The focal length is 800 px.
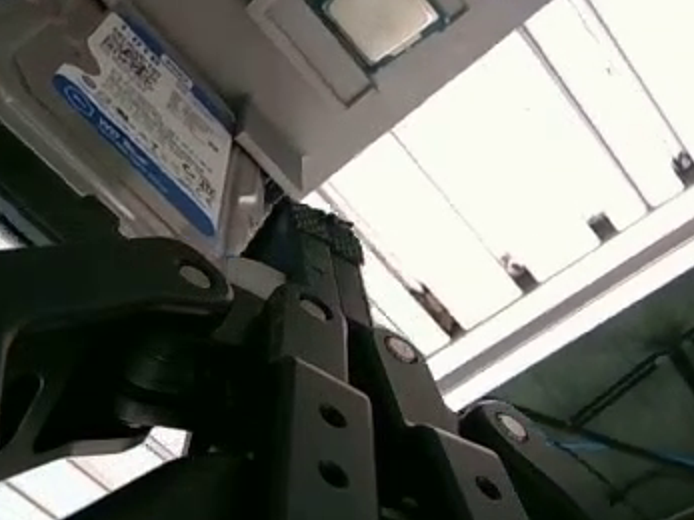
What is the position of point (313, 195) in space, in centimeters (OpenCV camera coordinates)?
(-1.5, -2.8, 34.4)

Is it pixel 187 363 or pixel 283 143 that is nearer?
pixel 187 363

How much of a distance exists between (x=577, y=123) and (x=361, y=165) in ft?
0.292

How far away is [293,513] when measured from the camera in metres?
0.073

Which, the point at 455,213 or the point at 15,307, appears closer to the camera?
the point at 15,307

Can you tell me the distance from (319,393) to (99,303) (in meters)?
0.029

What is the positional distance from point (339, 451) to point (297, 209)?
85 millimetres

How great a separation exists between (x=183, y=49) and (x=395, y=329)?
162 mm

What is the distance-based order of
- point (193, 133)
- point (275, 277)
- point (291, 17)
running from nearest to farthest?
point (275, 277), point (193, 133), point (291, 17)

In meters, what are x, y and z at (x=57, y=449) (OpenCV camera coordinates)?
(-0.038, 0.025, 0.099)

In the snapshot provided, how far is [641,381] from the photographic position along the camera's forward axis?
4.640ft

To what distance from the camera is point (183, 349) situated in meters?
0.107

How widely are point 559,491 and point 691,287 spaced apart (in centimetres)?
136.3

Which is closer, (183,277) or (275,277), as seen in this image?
(183,277)

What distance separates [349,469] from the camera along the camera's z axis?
8.5cm

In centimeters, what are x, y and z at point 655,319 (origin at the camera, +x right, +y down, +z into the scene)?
(51.1, 10.1, 139.0)

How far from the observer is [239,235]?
0.234 m

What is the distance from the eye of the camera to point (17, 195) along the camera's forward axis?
171 millimetres

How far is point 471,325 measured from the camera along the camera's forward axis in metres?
0.381

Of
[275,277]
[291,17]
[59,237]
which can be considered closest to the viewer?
[275,277]

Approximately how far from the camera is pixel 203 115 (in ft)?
0.907

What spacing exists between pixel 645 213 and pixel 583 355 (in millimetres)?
1105

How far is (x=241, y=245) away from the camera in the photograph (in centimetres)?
23.0
